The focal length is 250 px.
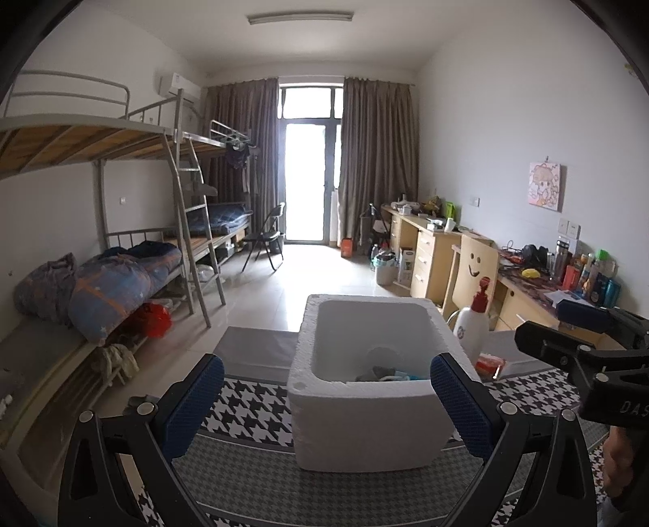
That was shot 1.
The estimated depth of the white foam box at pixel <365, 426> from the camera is 0.2 m.
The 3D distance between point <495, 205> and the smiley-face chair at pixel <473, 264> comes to 0.9 m.
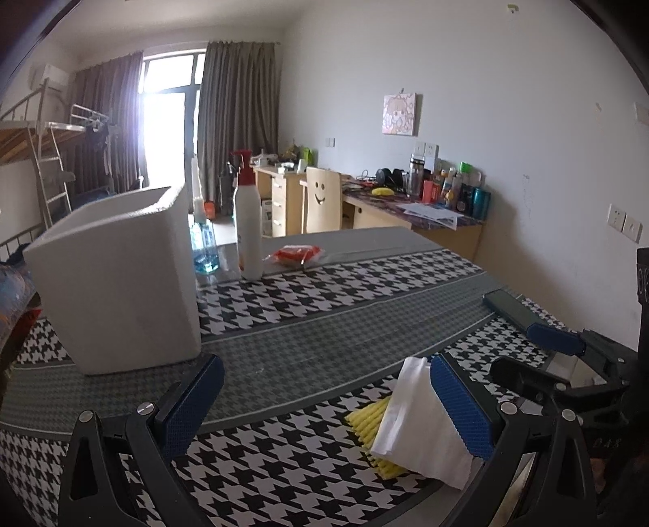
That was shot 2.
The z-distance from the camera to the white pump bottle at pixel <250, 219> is 0.3 m.
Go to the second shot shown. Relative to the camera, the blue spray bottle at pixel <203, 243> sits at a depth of 0.4 m.
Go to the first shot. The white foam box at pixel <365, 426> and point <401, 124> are 3.9 m apart.
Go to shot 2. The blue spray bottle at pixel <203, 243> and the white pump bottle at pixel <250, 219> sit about 0.1 m from each other.
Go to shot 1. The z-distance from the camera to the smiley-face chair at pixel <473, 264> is 1.1 m.
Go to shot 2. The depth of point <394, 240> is 0.6 m.
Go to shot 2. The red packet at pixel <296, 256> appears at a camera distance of 0.4 m.
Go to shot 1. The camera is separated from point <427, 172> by 2.9 m.
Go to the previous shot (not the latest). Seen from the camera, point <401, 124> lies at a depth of 3.0 m.
